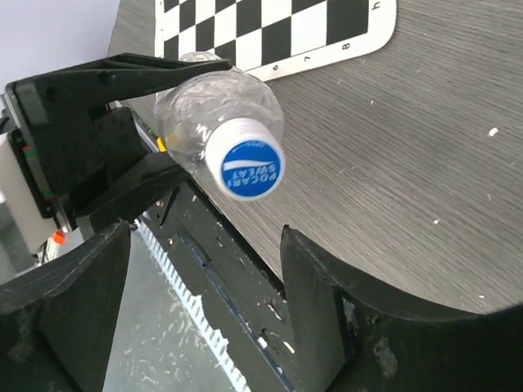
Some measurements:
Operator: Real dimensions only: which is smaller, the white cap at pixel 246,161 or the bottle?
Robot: The white cap.
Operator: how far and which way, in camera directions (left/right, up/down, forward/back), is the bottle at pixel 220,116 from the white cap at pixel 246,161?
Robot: Left: 0.9 cm, up: 2.3 cm, forward: 2.6 cm.
